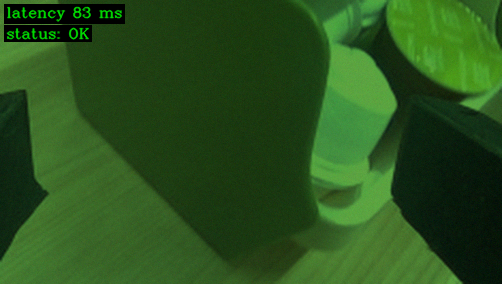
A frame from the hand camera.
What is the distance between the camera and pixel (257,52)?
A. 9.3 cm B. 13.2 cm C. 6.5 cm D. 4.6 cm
B.
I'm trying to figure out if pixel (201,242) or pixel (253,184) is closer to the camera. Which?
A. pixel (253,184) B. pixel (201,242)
A.
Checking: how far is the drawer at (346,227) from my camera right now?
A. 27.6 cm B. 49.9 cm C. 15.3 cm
C.
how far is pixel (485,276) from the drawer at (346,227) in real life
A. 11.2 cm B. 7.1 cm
B.
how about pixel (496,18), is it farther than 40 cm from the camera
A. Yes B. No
B.
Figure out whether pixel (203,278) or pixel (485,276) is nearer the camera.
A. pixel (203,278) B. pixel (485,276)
B.
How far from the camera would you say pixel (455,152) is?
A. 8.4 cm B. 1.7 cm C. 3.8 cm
A.
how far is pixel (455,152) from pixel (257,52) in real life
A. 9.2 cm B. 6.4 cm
B.
